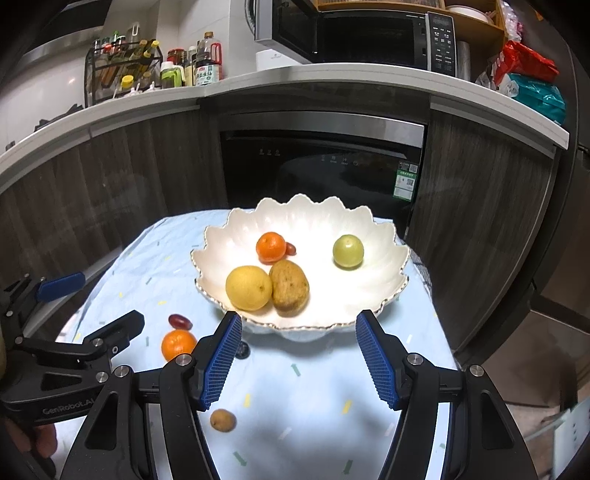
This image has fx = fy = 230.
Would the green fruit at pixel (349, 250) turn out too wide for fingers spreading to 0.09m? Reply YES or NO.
NO
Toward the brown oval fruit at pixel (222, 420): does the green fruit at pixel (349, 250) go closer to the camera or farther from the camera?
closer
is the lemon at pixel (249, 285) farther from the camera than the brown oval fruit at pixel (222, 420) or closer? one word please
farther
